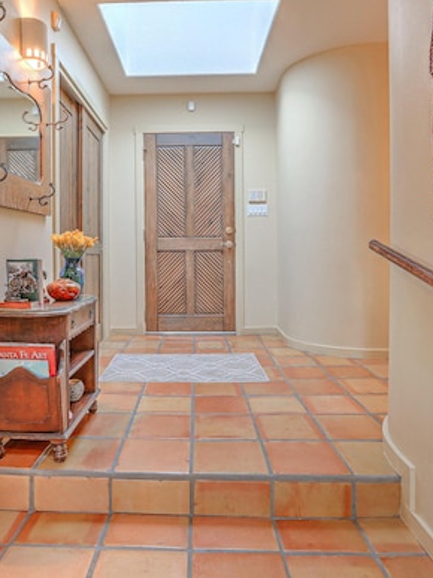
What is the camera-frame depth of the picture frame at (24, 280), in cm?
169.2
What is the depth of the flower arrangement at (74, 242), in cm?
200.6
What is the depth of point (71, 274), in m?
2.025
